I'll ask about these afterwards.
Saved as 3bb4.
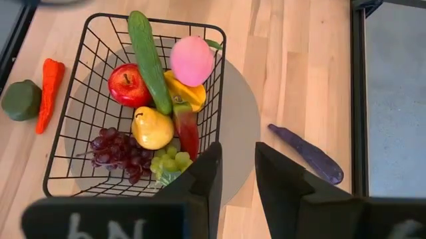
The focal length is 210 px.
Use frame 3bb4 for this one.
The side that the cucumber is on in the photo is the left.
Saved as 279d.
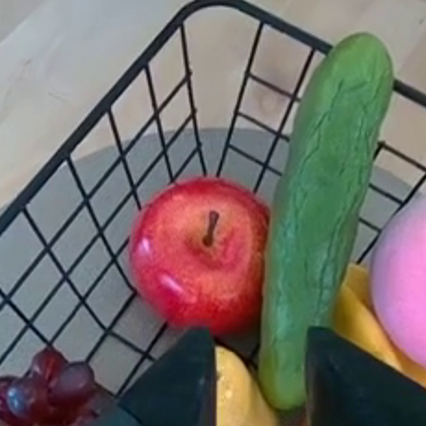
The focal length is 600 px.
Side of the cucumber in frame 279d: right.
